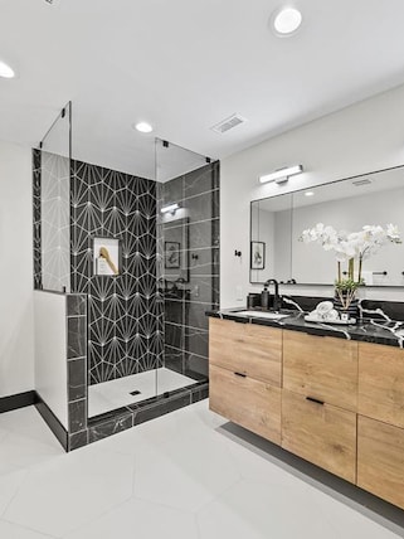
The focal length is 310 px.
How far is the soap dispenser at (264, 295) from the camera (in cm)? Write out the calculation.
Edges: (265, 285), (264, 310)
True span ≈ 22.5 cm
Span in the image = sqrt((265 - 264)^2 + (310 - 285)^2) = 25 px
Distance from the camera = focal length * true span / span in the image = 310 * 22.5 / 25 = 279.0 cm
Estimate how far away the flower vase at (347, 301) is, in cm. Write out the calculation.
Edges: (347, 286), (347, 319)
True span ≈ 22.8 cm
Span in the image = 319 - 286 = 33 px
Distance from the camera = focal length * true span / span in the image = 310 * 22.8 / 33 = 214.2 cm
